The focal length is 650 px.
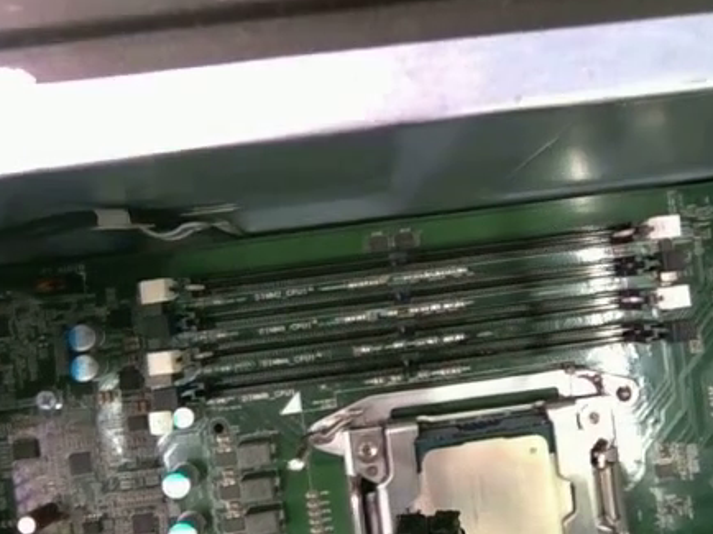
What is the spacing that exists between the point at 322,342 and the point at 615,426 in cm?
9.5

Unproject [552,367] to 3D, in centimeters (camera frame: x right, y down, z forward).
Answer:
(6.1, 3.1, 19.9)

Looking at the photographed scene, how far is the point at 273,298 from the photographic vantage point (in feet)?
0.66

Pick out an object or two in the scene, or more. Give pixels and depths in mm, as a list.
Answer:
- cpu (496, 492): 191 mm

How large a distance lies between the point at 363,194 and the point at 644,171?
0.260ft

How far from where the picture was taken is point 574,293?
0.20 m

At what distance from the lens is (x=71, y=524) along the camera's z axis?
0.654 feet

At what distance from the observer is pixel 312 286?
200 millimetres

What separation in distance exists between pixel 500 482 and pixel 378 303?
0.213 ft

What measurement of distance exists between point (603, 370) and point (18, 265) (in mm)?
183

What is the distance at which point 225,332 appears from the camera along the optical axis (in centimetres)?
19.9

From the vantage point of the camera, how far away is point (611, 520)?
19.3 cm

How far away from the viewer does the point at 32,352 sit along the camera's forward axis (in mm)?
202

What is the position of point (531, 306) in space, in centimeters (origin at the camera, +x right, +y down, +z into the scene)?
(5.4, 1.2, 19.9)

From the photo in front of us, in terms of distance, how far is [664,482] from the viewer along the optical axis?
19.9 cm
